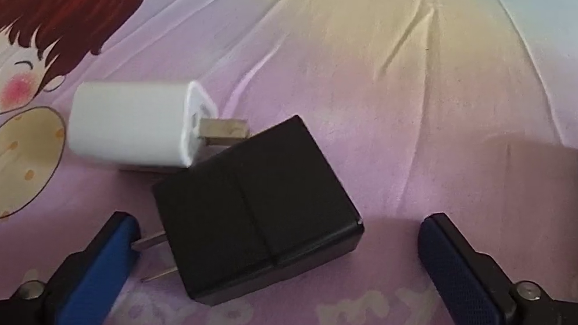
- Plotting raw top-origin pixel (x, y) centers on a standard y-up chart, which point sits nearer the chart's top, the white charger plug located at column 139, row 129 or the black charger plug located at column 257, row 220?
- The black charger plug
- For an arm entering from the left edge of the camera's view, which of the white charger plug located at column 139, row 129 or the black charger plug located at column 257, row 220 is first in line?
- The white charger plug
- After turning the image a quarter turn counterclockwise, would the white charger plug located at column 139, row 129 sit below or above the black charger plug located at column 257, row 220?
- Below
